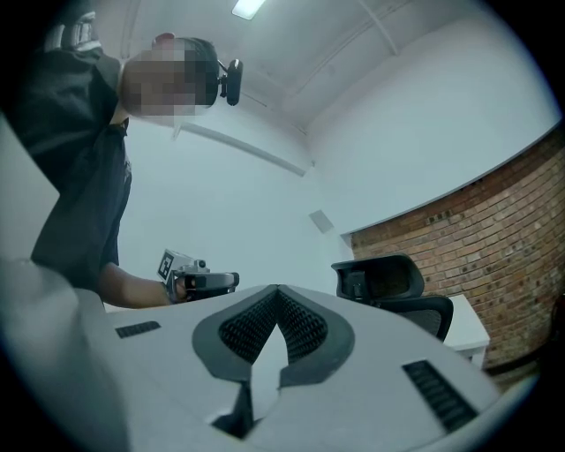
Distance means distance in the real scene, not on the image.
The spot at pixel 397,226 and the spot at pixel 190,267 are 1311 millimeters apart.
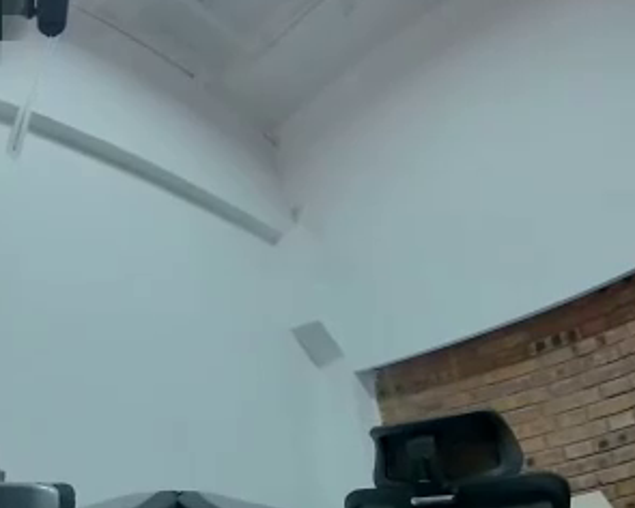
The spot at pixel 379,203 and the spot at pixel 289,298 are 642 millimeters apart.
